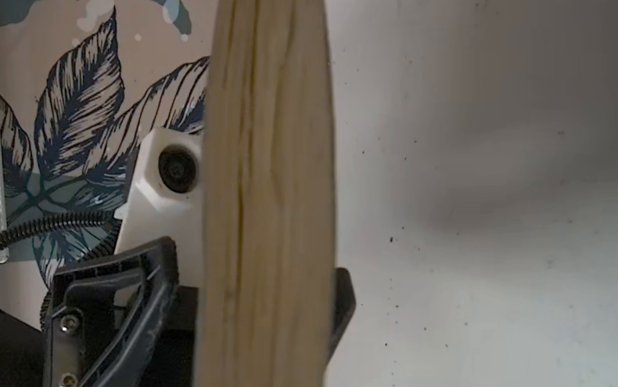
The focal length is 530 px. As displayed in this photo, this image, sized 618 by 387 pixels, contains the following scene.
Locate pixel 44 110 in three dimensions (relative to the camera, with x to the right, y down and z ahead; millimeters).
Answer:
(-288, -84, 557)

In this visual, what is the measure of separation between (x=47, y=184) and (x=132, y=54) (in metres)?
0.162

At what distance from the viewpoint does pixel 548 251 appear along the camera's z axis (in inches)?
9.83

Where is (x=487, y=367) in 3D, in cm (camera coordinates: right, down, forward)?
(9.2, 8.7, 28.4)

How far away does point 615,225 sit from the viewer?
0.219 meters

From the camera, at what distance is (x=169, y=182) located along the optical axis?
0.246 metres

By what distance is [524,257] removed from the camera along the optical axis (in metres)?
0.264

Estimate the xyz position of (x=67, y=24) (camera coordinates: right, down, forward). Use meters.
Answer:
(-0.260, -0.166, 0.567)

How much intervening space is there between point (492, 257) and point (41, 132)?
18.80 inches

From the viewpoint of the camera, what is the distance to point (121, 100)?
580 millimetres

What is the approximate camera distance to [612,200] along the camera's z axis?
222 millimetres

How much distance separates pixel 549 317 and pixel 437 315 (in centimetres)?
9.0

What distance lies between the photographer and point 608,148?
224 mm

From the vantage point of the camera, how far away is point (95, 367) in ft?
0.507

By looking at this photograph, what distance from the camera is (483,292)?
291 millimetres

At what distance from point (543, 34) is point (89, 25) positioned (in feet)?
1.546
